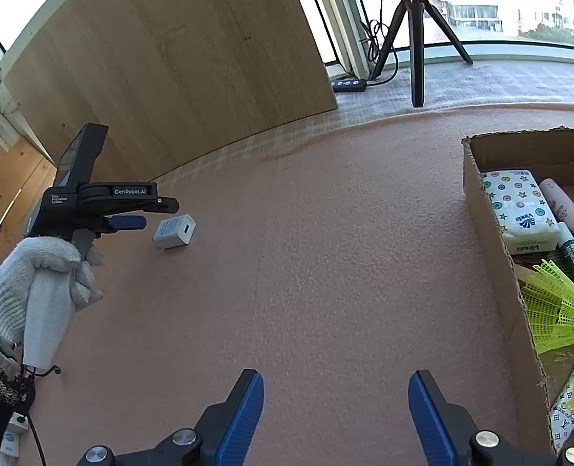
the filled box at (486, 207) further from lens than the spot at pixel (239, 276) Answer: nope
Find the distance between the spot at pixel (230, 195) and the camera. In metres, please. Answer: 0.407 m
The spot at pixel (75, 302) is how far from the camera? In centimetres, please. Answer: 25.2 cm
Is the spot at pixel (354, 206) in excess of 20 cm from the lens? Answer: yep
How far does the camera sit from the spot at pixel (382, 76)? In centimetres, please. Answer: 47.7 cm
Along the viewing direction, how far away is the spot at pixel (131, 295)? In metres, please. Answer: 0.378 m
